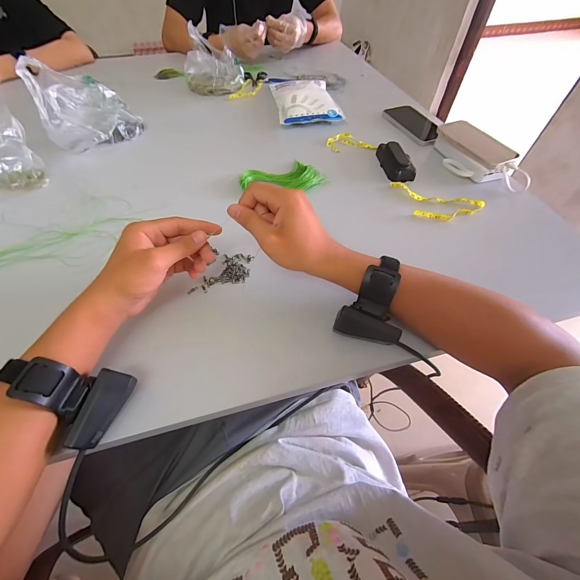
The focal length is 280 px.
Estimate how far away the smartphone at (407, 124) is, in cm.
61.8
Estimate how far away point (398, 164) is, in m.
0.520
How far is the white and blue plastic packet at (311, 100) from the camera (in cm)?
68.2
